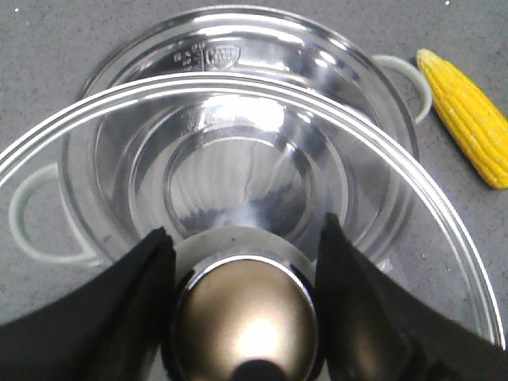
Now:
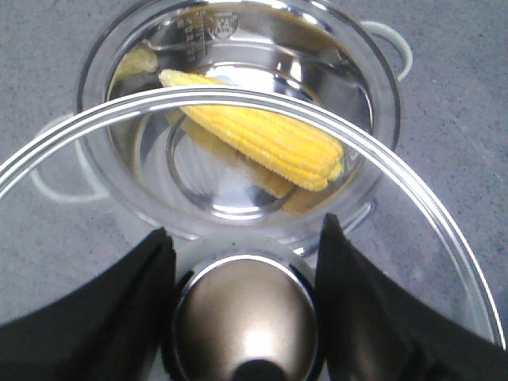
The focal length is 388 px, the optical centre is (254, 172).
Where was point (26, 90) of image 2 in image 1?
[12, 116]
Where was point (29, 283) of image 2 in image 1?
hidden
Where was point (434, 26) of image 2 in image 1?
[446, 42]
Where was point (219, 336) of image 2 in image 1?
moved
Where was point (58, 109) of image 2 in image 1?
hidden
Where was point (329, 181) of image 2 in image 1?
hidden
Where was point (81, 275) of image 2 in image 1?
hidden
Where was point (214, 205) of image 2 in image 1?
hidden
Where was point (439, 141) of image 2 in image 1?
[451, 171]
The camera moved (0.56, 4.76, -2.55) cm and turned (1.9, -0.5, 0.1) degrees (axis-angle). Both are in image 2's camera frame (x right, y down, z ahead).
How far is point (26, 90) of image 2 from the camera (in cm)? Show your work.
In image 1: (12, 116)
Lens distortion: small
Without the rotation = (12, 116) rotated by (-1.9, 0.5, -0.1) degrees = (18, 130)
Disparity in y = 130 - 90 = 40 px
Pixels from centre = 130 - 172 = -42 px
Depth = (focal length * move down - pixels from centre * move ahead) / disparity = (388 * 4.76 - (-42) * (-2.55)) / 40 = (1846.88 - 107.1) / 40 = 1739.78 / 40 = 43.5 cm
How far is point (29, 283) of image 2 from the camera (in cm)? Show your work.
In image 1: hidden, so can't triangulate
Depth: about 34.6 cm
